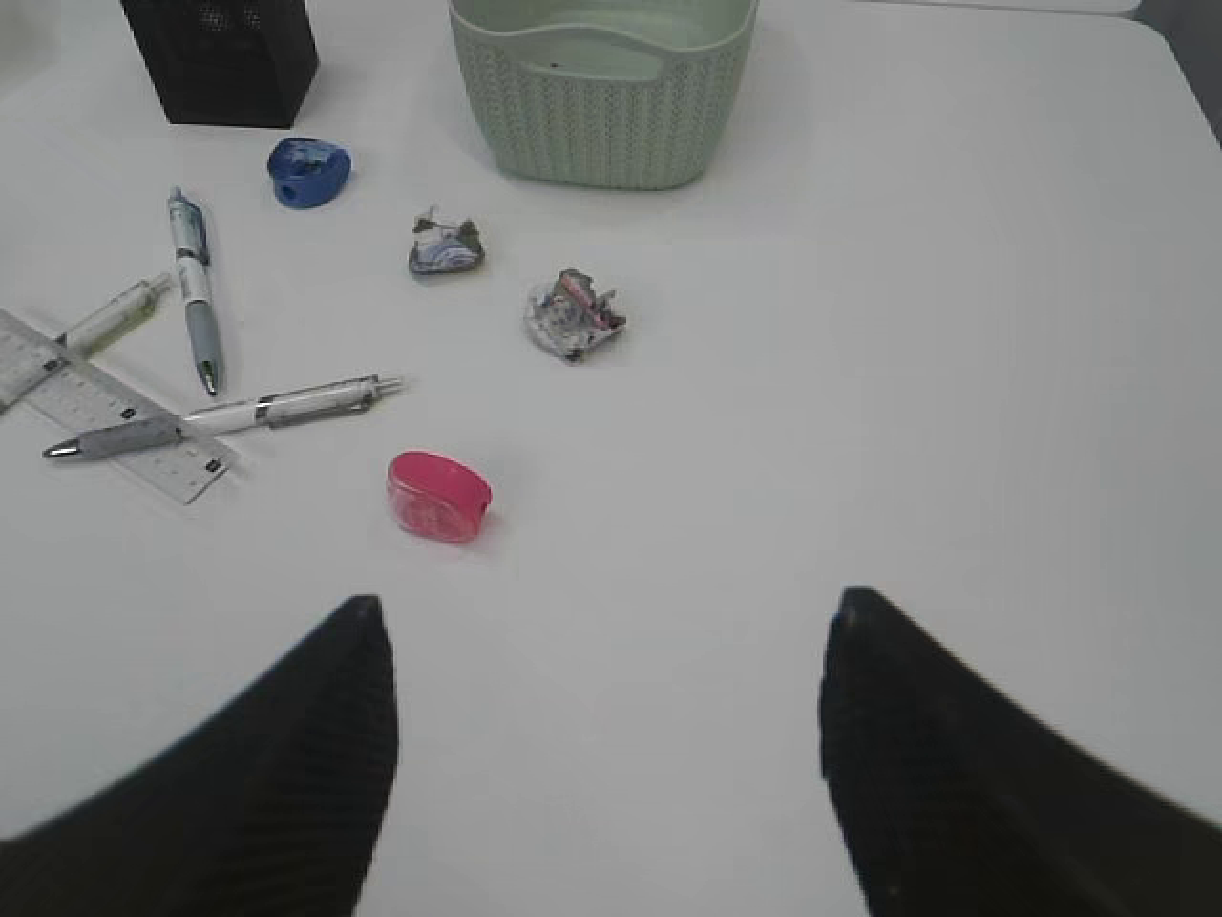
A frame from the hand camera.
Would the pink sharpener make it through a 7 cm-wide passage? (Y/N) Y
Say which is more distant from the camera: the basket or the pink sharpener. basket
